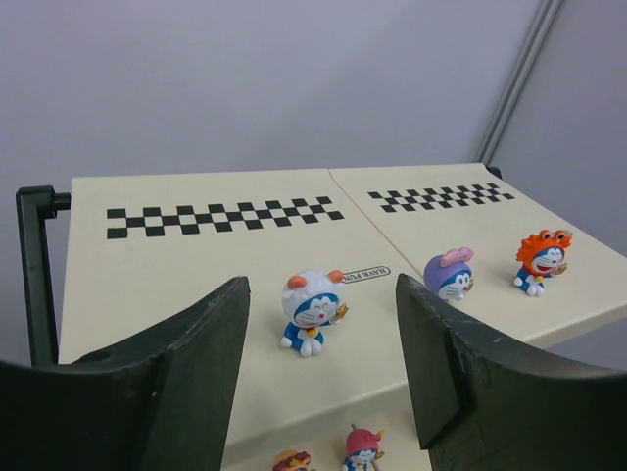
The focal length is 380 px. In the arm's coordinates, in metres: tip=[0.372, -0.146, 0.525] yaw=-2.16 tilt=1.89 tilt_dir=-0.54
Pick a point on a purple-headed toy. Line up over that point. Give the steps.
Purple-headed toy: pixel (449, 280)
Where the gripper would land: (299, 399)
Offset right in the image: about 0.082 m
Offset up in the image: about 0.063 m
Image right, in the arm's axes = (cos(yaw), sin(yaw)) = (cos(-2.16), sin(-2.16)) = (-0.556, -0.831)
Image up, in the arm's axes = (-sin(yaw), cos(yaw)) = (0.831, -0.556)
Move = offset right * image right + offset up * image up = 0.082 * (-0.556, -0.831) + 0.063 * (0.831, -0.556) = (0.007, -0.103) m
Goal = tip + move = (0.372, -0.146) + (0.007, -0.103) = (0.379, -0.249) m
Length of the move = sqrt(0.007^2 + (-0.103)^2) = 0.103 m
Lined up before the move (within 0.02 m)? 0.103 >= 0.02, so no
